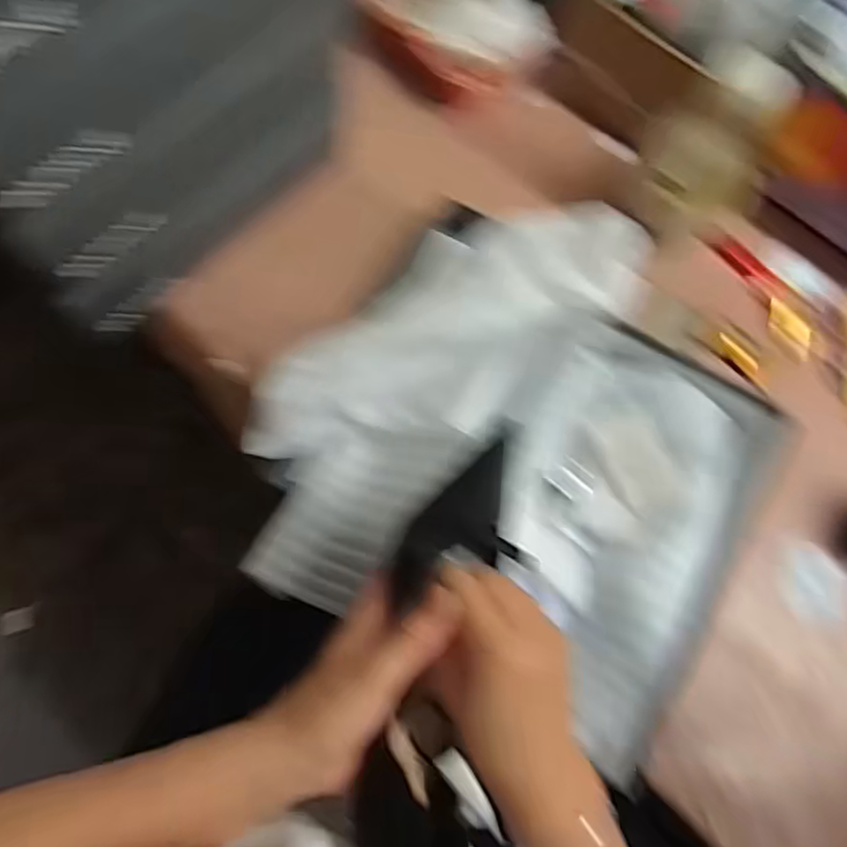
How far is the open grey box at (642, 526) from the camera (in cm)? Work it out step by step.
Endpoints: (753, 391), (594, 769)
True size ≈ 31.1 cm
Size in pixels = √((753 - 594)² + (769 - 391)²) = 410 px
Focal length ≈ 700 px
Depth = focal length × true size / size in pixels = 700 × 31.1 / 410 = 53.1 cm
